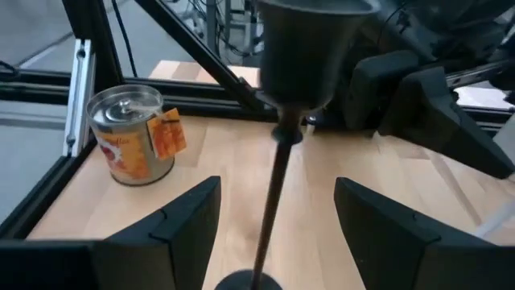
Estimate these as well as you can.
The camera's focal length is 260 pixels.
**If this photo were flipped vertically, would the orange paper tag at (165, 127) appear on the right or left side of the gripper?**
left

**Mirror this picture across its vertical midline: is the orange paper tag at (165, 127) now right or left of centre?**
right

